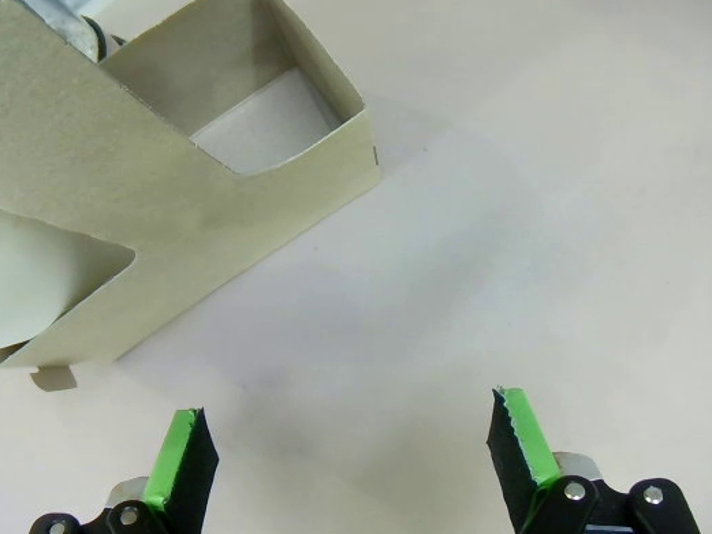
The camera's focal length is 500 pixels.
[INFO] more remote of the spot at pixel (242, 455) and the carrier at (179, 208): the spot at pixel (242, 455)
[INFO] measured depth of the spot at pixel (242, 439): 9.5 inches
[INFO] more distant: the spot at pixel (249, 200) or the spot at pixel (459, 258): the spot at pixel (459, 258)
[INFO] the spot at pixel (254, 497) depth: 9.3 inches
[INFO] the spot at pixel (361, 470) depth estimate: 9.2 inches
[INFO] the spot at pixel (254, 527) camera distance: 9.2 inches
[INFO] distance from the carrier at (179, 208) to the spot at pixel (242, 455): 5.6 inches
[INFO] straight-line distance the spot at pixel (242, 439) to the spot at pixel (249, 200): 5.1 inches
